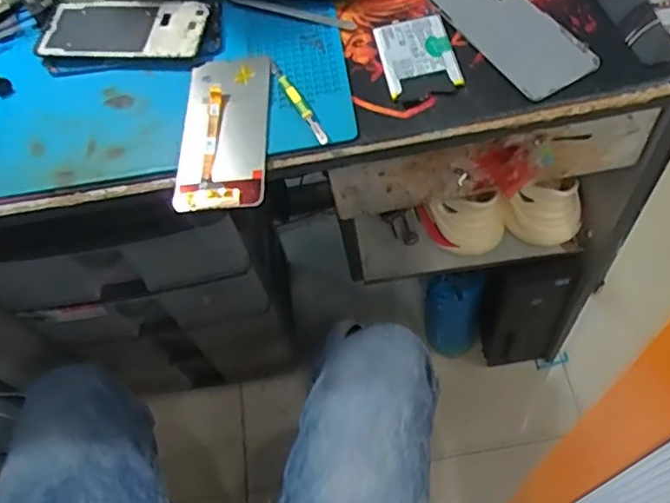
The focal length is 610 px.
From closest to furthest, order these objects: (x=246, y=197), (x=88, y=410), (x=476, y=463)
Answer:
1. (x=246, y=197)
2. (x=88, y=410)
3. (x=476, y=463)

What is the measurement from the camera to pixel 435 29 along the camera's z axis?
1.797ft

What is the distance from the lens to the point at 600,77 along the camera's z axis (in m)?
0.50

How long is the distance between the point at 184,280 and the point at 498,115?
47.8cm

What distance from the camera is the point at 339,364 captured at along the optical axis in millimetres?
577

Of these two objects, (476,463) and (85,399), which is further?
(476,463)

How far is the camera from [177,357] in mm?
1069

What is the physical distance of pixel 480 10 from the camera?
561 mm

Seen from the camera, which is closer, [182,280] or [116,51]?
[116,51]

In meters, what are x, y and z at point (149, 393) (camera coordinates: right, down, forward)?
(-0.341, 0.264, 1.137)

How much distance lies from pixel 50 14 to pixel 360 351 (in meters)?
0.43

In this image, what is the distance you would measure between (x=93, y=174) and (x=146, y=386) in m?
0.70

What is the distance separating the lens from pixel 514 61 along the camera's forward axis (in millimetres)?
525

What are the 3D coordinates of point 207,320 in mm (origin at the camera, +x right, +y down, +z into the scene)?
(-196, 108, 947)

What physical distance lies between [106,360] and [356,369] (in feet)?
1.76

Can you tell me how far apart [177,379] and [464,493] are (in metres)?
0.54

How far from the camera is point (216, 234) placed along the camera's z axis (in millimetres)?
732

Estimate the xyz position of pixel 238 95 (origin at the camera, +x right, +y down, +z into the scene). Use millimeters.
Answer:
(-82, -133, 532)

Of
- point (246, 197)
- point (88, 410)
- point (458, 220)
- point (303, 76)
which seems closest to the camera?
point (246, 197)

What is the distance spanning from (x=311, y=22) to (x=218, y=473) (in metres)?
0.83

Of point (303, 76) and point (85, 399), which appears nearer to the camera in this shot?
point (303, 76)

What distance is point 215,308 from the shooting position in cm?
92.3

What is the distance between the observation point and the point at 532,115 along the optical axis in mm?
495
